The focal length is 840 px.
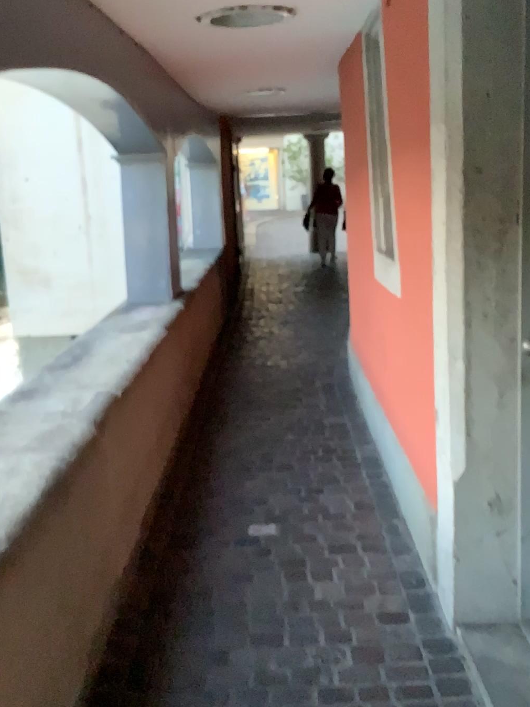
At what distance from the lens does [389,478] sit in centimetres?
334

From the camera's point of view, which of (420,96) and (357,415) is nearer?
(420,96)

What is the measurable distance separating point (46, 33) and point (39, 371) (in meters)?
1.30

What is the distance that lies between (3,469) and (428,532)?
1484 millimetres

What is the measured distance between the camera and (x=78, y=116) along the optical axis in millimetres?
3814

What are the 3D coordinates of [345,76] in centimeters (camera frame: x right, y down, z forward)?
(45, -155, 464)

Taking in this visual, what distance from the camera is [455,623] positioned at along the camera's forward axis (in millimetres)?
2452

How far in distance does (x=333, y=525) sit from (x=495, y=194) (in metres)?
1.51

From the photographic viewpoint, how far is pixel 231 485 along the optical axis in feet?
12.0

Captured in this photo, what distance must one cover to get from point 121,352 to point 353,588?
1.40 meters

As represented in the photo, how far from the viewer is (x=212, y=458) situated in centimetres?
399

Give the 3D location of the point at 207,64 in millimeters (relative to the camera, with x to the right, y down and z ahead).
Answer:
(-325, -1649, 4748)

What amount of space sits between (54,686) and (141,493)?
111cm

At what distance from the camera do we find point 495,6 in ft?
6.93

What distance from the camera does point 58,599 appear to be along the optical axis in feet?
6.77

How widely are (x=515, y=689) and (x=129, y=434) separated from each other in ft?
5.02

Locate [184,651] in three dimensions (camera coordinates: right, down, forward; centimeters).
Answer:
(-23, 85, 244)

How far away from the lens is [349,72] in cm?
457

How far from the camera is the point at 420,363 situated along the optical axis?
288 centimetres
